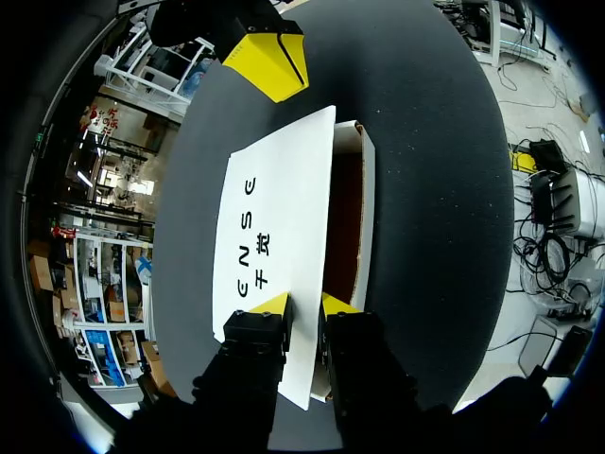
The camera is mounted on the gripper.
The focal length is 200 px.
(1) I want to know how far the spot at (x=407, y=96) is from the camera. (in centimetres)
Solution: I'd say 13.4 cm.
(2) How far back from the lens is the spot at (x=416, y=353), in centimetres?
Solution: Maybe 10.6 cm.
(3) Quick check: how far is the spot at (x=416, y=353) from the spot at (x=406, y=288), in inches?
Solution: They're about 2.1 in apart.
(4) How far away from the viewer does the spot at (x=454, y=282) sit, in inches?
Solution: It's 4.0 in away.
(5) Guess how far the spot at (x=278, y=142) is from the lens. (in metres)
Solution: Maybe 0.134 m.
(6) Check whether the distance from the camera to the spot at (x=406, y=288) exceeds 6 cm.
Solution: Yep
